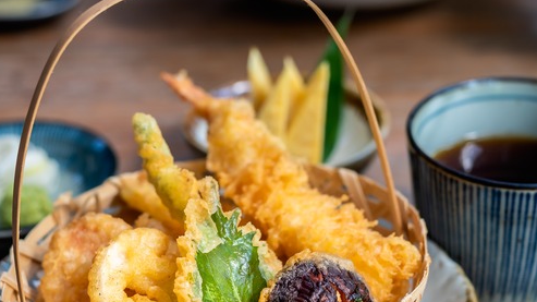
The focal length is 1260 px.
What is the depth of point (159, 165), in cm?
45.5
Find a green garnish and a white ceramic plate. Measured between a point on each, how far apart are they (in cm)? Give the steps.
Green garnish: pixel (232, 296), depth: about 42.8 cm
White ceramic plate: pixel (346, 137), depth: about 61.0 cm
Offset across the image: about 8.3 cm
Depth offset = 61.0 - 42.8 = 18.2 cm
Distance = sqrt(offset across the image^2 + depth offset^2) = sqrt(8.3^2 + 18.2^2) = 20.0 cm
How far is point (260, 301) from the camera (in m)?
0.419
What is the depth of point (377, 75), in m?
0.699
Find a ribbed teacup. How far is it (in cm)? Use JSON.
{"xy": [519, 217], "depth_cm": 46.8}
